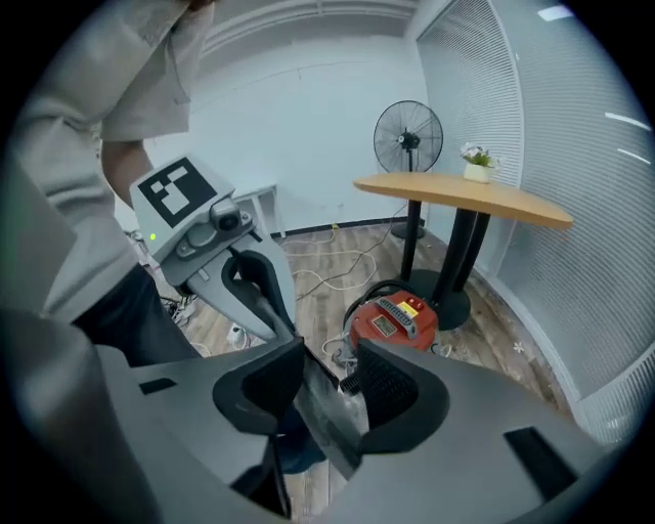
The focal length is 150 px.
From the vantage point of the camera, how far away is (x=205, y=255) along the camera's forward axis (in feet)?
0.39

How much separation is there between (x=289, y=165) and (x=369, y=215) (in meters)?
1.26

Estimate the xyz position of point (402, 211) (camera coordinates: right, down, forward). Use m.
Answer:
(1.039, -0.741, 2.049)

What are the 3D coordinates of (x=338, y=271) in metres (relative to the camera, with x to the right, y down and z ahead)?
(0.066, 0.080, 1.344)

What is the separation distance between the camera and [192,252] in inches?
4.23

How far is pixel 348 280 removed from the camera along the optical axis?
1222 mm

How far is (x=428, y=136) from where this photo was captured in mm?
1110

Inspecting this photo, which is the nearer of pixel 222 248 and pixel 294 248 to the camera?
pixel 222 248

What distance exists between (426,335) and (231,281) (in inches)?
18.24

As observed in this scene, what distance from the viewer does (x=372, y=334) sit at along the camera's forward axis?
0.37 m

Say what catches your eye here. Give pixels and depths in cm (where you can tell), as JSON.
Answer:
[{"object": "round wooden table", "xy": [466, 194], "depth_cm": 26.3}, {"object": "bag", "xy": [331, 418]}, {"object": "fan", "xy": [406, 138], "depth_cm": 118.2}, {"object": "vacuum", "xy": [394, 319]}]

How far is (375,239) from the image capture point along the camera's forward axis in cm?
173.7

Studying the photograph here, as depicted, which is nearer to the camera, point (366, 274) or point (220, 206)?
point (220, 206)

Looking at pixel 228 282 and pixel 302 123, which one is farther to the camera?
pixel 302 123

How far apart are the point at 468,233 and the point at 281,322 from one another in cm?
64.9

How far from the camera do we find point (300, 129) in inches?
57.49

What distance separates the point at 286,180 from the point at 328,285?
1.46 meters

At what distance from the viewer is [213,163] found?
157.5cm
